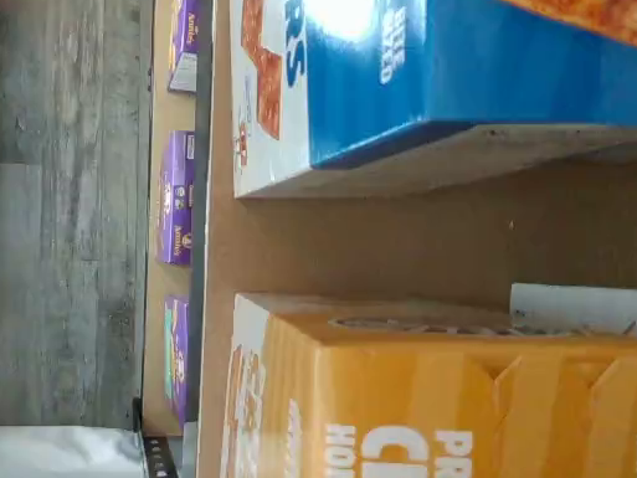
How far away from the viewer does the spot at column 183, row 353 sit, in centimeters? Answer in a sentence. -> Looking through the camera, the spot at column 183, row 353 is about 78.5 cm away.
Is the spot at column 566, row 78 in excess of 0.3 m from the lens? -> No.
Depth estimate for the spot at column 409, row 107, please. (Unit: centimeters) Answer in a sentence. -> The distance from the camera to the spot at column 409, row 107 is 13.2 cm.
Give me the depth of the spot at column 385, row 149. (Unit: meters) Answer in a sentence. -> Looking through the camera, the spot at column 385, row 149 is about 0.162 m away.
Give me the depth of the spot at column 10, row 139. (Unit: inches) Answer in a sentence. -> In camera coordinates, the spot at column 10, row 139 has a depth of 38.7 in.
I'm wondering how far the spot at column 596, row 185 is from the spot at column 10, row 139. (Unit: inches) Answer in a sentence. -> The segment joining the spot at column 10, row 139 and the spot at column 596, row 185 has a length of 32.3 in.
